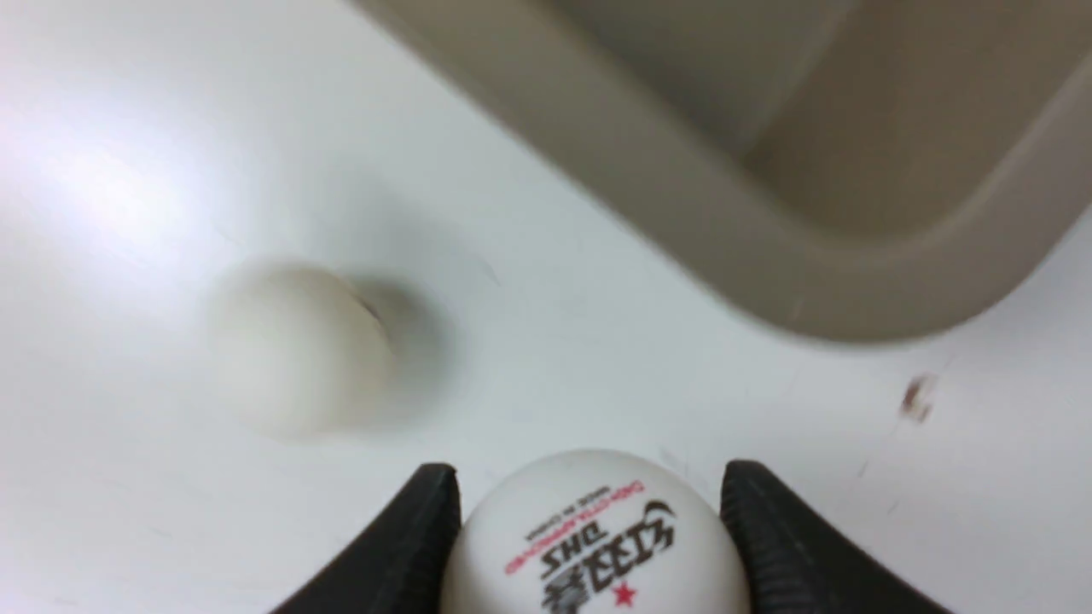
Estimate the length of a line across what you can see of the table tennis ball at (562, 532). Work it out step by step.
Real size: about 3.4 cm
Opposite edges: (461, 532), (726, 532)
Apparent size = 726 - 461 = 265 px
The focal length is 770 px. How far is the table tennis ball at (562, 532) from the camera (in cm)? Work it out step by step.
Depth = focal length * real size / apparent size = 770 * 3.4 / 265 = 9.9 cm
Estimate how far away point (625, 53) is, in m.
0.17
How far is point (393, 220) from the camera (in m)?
0.18
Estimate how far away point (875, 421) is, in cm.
19.8
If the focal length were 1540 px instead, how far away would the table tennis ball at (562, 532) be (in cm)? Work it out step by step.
Depth = focal length * real size / apparent size = 1540 * 3.4 / 265 = 19.8 cm
